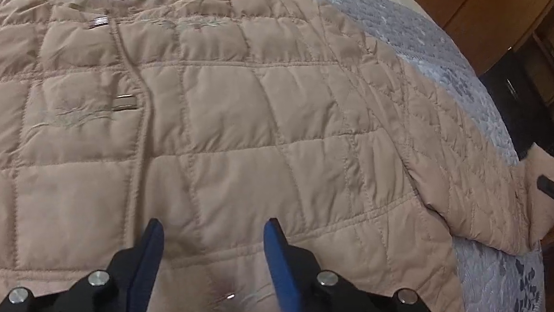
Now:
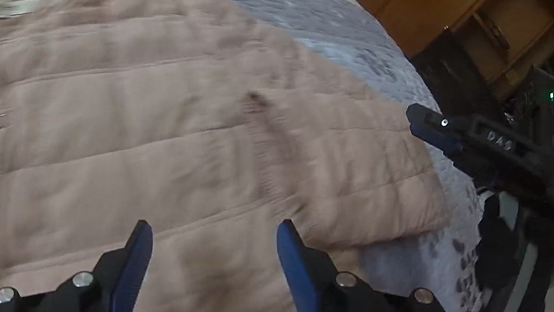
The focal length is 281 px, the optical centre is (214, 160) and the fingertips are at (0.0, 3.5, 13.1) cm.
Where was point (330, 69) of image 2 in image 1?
[429, 85]
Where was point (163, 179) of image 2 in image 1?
[318, 178]
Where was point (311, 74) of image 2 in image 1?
[416, 90]
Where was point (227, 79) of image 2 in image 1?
[356, 88]
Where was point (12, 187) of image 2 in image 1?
[154, 174]
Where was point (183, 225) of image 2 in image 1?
[332, 224]
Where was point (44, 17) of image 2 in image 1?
[165, 3]
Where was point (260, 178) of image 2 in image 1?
[390, 184]
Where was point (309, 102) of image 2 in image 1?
[419, 117]
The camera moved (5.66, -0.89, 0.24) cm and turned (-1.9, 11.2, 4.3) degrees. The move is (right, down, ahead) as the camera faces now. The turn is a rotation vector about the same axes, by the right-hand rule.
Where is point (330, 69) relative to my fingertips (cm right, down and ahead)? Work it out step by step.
Match in image 1: (429, 85)
Lens distortion: too large to triangulate
Depth by eye ≈ 28.2 cm
Right of the camera ≈ 12.8 cm
Down from the camera ≈ -10.1 cm
Offset = (right, down, depth) - fingertips = (12.8, -10.1, 28.2) - (0.0, 3.5, 13.1) = (12.8, -13.6, 15.1) cm
If I closed now, would that point be between the fingertips? no
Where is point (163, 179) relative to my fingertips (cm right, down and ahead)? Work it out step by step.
Match in image 1: (318, 178)
Lens distortion: small
Corrected for the turn = (318, 178) rotated by (1.9, -11.2, -4.3) degrees = (260, 163)
Disparity in x = 260 - 163 = 97 px
Pixels from centre = 260 - 214 = 46 px
Depth = (focal length · move right - pixels from centre · move ahead) / disparity = (281 · 5.66 - 46 · 0.24) / 97 = (1590.46 - 11.04) / 97 = 1579.42 / 97 = 16.3 cm
Right of the camera = (x - centre x) · depth / focal length = (163 - 214) · 16.3 / 281 = -3.0 cm
Down from the camera = (y - centre y) · depth / focal length = (179 - 160) · 16.3 / 281 = 1.1 cm
Offset = (right, down, depth) - fingertips = (-3.0, 1.1, 16.3) - (0.0, 3.5, 13.1) = (-3.0, -2.4, 3.2) cm
If I closed now, would that point be between the fingertips? no
